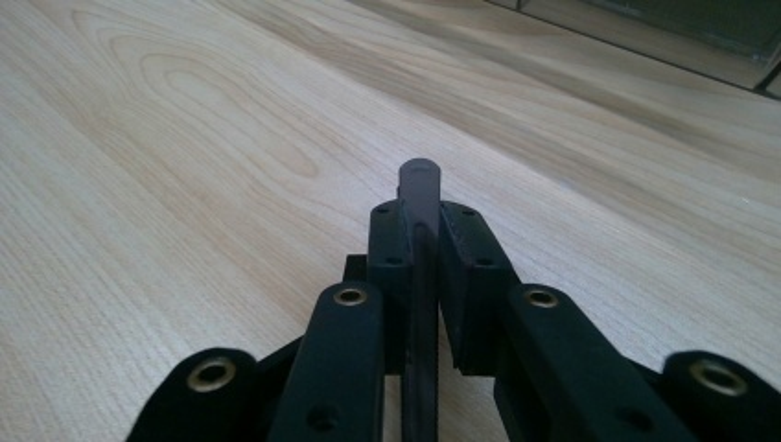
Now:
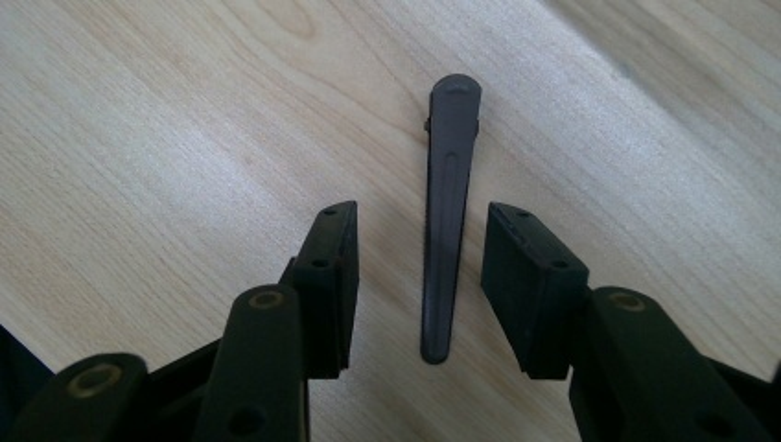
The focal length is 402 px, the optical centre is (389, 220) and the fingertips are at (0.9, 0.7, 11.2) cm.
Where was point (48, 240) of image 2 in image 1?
[25, 354]
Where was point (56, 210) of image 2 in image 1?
[47, 323]
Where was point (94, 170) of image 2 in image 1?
[102, 283]
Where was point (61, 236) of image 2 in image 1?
[41, 349]
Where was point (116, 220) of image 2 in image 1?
[106, 328]
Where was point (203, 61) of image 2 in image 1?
[225, 196]
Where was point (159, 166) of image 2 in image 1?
[165, 276]
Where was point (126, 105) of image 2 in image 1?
[150, 230]
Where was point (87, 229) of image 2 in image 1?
[72, 339]
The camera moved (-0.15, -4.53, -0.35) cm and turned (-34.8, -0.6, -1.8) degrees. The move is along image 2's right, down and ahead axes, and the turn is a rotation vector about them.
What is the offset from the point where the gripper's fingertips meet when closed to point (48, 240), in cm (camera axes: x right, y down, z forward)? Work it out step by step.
Same point in image 1: (25, 354)
Lens distortion: small
Corrected for the turn = (25, 354) rotated by (34.8, 0.6, 1.8) degrees = (34, 90)
Parallax in y = 90 - 240 = -150 px
Pixels from centre = 90 - 220 = -130 px
Depth = (focal length * move down - pixels from centre * move ahead) / parallax = (402 * (-4.53) - (-130) * (-0.35)) / (-150) = (-1821.06 - 45.5) / (-150) = -1866.56 / (-150) = 12.4 cm
Right of the camera = (x - centre x) * depth / focal length = (48 - 389) * 12.4 / 402 = -10.5 cm
Down from the camera = (y - centre y) * depth / focal length = (240 - 220) * 12.4 / 402 = 0.6 cm
From the fingertips = (right, down, depth) - fingertips = (-10.5, 0.6, 12.4) - (0.9, 0.7, 11.2) = (-11.4, -0.1, 1.2) cm
Between the fingers? no
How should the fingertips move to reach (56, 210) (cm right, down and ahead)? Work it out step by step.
Same point in image 1: (47, 323)
Lens distortion: small
Corrected for the turn = (47, 323) rotated by (34.8, 0.6, 1.8) degrees = (41, 59)
Parallax in y = 59 - 210 = -151 px
Pixels from centre = 59 - 220 = -161 px
Depth = (focal length * move down - pixels from centre * move ahead) / parallax = (402 * (-4.53) - (-161) * (-0.35)) / (-151) = (-1821.06 - 56.35) / (-151) = -1877.41 / (-151) = 12.4 cm
Right of the camera = (x - centre x) * depth / focal length = (56 - 389) * 12.4 / 402 = -10.3 cm
Down from the camera = (y - centre y) * depth / focal length = (210 - 220) * 12.4 / 402 = -0.3 cm
From the fingertips = (right, down, depth) - fingertips = (-10.3, -0.3, 12.4) - (0.9, 0.7, 11.2) = (-11.2, -1.0, 1.2) cm
Between the fingers? no
